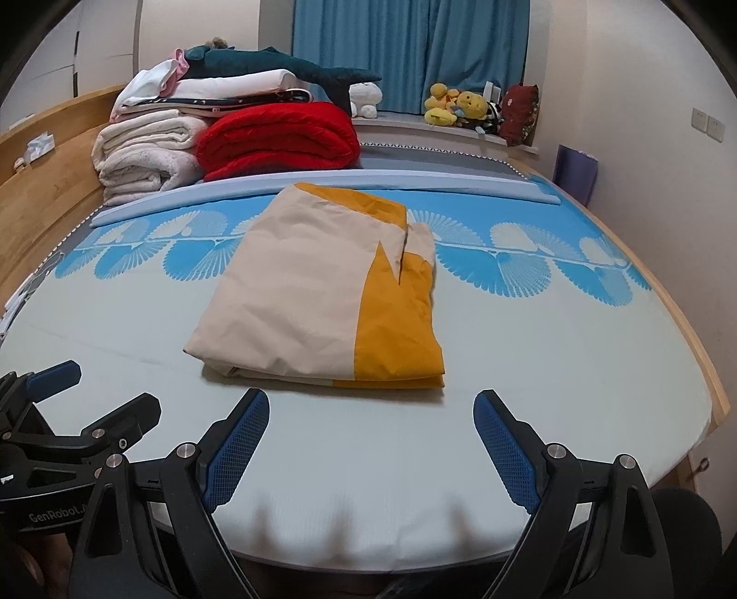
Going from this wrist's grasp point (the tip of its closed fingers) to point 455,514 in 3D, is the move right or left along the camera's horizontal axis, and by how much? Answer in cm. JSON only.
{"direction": "right", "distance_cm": 8.0}

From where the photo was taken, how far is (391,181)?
80.3cm

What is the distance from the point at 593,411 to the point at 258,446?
426 millimetres

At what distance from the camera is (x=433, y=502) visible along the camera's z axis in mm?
221

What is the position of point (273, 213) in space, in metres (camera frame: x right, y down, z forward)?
(-0.168, -0.171, 0.450)

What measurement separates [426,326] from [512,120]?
143.6cm

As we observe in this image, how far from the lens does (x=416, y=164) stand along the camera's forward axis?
1.026m

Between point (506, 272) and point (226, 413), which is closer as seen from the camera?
point (226, 413)

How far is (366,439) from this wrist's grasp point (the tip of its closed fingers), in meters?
0.165

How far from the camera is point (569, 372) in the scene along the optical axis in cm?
33.5

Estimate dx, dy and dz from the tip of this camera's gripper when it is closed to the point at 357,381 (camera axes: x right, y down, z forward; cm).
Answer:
(-1.5, 3.9, 17.3)

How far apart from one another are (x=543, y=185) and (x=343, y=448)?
1.216m

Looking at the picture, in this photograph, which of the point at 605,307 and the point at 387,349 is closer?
the point at 387,349

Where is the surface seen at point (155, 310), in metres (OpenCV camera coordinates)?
(-0.372, -0.003, 0.388)

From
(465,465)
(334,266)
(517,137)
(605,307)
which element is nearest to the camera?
(465,465)

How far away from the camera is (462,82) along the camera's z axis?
1.479 metres

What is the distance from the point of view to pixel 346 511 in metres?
0.210

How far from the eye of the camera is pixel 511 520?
0.659 ft

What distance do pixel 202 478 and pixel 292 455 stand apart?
0.206 m

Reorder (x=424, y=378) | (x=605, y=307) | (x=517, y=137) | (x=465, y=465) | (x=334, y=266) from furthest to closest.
(x=517, y=137), (x=605, y=307), (x=334, y=266), (x=424, y=378), (x=465, y=465)

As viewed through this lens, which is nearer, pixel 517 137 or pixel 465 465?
pixel 465 465

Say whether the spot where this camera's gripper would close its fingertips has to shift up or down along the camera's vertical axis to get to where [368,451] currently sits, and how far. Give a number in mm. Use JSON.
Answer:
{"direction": "down", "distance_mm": 100}

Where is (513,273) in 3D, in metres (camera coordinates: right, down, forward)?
(0.277, -0.074, 0.502)

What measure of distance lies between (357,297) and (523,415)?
24.6 centimetres

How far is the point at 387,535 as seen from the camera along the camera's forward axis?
0.638 ft

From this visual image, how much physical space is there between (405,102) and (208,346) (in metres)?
1.991

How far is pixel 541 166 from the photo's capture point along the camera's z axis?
1188 mm
